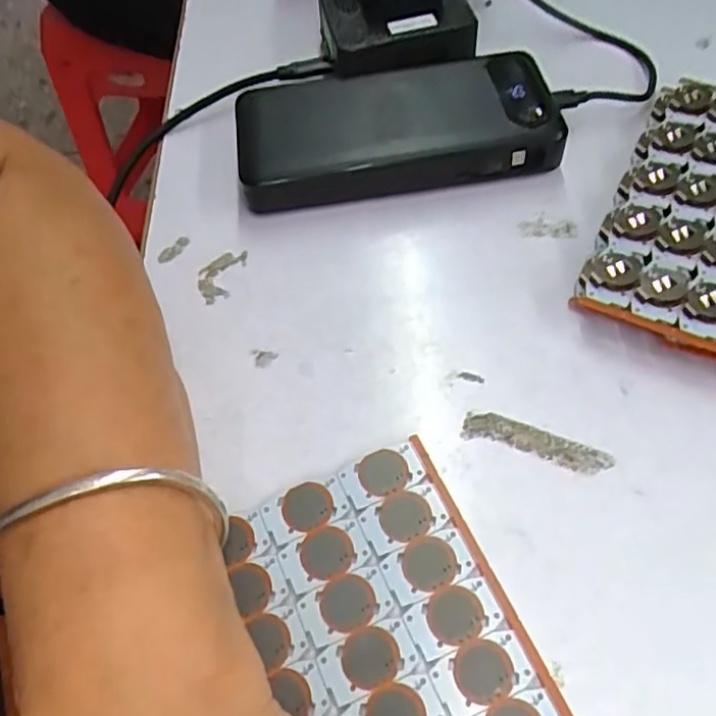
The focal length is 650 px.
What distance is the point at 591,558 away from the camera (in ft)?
0.726

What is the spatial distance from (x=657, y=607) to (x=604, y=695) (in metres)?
0.034

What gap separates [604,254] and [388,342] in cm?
10.0

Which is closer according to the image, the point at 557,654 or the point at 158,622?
the point at 158,622

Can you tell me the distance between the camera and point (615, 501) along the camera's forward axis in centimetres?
23.1

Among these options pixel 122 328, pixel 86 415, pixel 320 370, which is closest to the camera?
pixel 86 415

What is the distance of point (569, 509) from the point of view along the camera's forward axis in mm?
231

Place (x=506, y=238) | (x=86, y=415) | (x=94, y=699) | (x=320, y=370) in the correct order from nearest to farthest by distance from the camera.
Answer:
(x=94, y=699)
(x=86, y=415)
(x=320, y=370)
(x=506, y=238)

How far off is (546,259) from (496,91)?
0.094 m

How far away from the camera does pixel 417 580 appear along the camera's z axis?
0.716 ft

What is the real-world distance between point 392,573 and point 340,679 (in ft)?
0.121

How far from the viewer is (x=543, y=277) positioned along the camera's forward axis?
0.295 meters

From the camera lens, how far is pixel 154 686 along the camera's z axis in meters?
0.158

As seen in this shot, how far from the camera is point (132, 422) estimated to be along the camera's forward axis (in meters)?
0.197

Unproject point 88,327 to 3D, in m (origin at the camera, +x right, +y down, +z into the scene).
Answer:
(-0.088, -0.010, 0.209)

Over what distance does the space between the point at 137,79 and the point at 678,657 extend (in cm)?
101.0

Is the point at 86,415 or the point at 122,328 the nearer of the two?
the point at 86,415

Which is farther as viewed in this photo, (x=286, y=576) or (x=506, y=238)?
(x=506, y=238)

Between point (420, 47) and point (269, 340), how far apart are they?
203mm

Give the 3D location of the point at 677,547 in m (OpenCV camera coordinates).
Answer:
(0.109, 0.065, 0.221)

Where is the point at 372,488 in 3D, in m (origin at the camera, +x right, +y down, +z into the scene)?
(0.005, 0.048, 0.237)

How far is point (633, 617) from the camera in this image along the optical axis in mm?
210

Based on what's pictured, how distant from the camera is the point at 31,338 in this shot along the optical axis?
206mm
